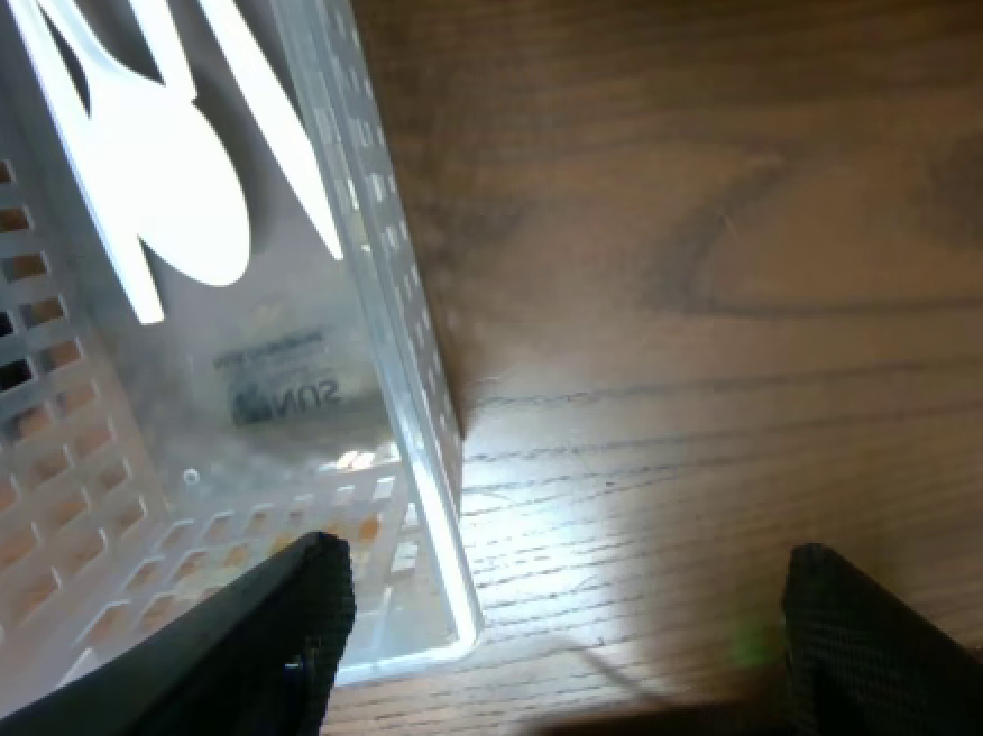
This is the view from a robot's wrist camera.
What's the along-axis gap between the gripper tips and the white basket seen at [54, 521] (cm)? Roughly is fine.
Approximately 9 centimeters.
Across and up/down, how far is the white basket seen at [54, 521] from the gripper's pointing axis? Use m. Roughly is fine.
Left by 0.14 meters; down by 0.06 meters.
